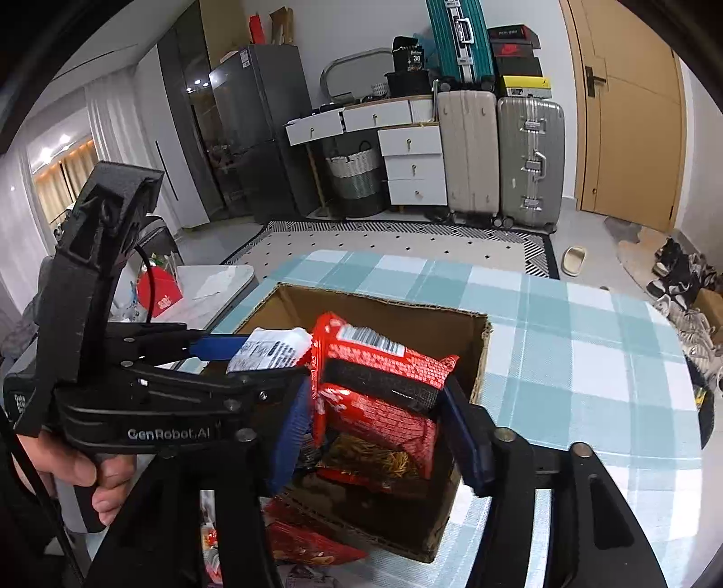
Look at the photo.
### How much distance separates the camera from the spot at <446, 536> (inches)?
I'd estimate 5.7 in.

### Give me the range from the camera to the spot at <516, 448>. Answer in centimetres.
6.7 cm, roughly.

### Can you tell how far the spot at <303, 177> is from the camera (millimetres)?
I'd estimate 1893 mm.

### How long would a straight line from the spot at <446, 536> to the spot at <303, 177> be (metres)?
About 2.194 m apart.

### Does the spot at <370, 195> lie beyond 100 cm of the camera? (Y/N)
Y

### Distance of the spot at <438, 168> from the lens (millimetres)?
1431 mm or so.

